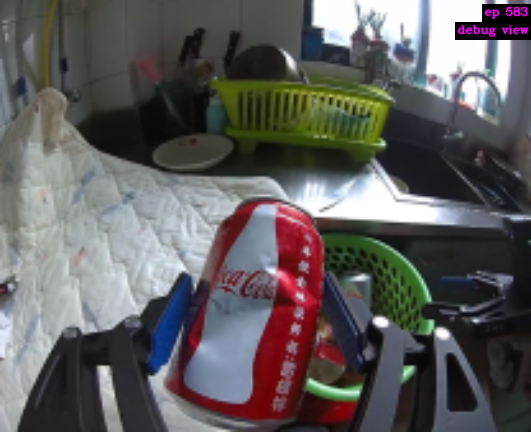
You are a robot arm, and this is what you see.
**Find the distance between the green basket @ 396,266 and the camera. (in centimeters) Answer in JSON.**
{"value_cm": 34.4}

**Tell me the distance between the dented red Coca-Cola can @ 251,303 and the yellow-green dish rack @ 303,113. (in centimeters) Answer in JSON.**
{"value_cm": 46.8}

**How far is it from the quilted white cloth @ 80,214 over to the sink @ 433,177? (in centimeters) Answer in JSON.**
{"value_cm": 107.4}

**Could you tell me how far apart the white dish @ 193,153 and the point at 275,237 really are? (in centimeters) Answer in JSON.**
{"value_cm": 48.5}

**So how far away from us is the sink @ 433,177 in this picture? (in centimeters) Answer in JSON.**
{"value_cm": 70.5}

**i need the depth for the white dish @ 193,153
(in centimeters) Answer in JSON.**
{"value_cm": 52.6}

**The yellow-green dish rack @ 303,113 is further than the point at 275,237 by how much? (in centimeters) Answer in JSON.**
{"value_cm": 36.1}

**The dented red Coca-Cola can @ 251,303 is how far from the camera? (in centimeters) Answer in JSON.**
{"value_cm": 8.6}

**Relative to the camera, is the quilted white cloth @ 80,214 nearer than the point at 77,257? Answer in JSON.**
{"value": false}

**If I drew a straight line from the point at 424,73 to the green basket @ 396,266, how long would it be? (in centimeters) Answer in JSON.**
{"value_cm": 88.0}

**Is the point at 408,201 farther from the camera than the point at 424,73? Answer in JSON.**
{"value": false}

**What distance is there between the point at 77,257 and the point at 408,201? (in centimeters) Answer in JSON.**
{"value_cm": 61.6}

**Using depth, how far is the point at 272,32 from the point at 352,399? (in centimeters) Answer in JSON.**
{"value_cm": 89.2}

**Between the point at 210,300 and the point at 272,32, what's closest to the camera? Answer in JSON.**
{"value": "point at 210,300"}

